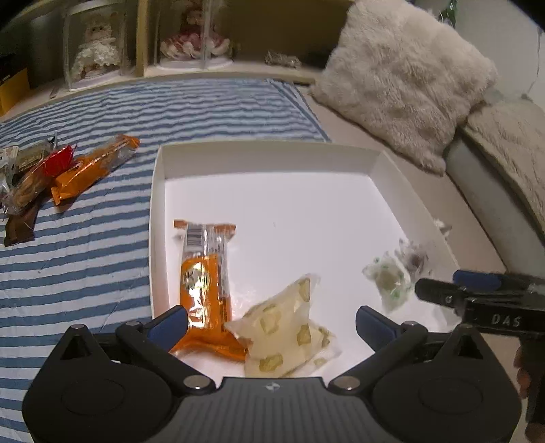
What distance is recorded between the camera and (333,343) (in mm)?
218

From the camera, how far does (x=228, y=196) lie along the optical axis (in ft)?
0.958

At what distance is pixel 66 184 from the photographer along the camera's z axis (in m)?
0.214

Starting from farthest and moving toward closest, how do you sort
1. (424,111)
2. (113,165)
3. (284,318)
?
(424,111)
(113,165)
(284,318)

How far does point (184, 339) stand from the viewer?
0.177 m

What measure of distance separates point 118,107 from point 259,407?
0.485 meters

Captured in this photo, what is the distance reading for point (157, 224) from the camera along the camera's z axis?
0.217 metres

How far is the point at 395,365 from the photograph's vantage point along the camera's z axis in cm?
6.7

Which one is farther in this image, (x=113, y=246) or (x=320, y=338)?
(x=113, y=246)

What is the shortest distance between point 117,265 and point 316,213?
9.14 inches

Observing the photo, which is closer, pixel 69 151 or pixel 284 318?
pixel 284 318

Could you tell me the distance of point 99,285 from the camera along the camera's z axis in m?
0.201

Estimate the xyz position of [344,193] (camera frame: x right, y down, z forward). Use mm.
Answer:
(101, -78, 340)

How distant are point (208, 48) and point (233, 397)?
2.028 feet

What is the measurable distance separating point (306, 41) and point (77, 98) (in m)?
0.712

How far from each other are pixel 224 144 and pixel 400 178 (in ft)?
0.804

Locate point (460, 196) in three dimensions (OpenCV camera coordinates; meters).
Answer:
(0.458, -0.127, 0.483)

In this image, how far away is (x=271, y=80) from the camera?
0.502 metres

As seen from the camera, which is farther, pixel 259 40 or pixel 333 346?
pixel 259 40

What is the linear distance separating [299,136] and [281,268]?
0.240 meters

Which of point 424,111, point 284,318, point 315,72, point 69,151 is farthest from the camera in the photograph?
point 315,72

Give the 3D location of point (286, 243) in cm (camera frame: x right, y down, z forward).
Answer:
(1.6, -0.5, 27.2)

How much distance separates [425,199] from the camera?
1.366 feet
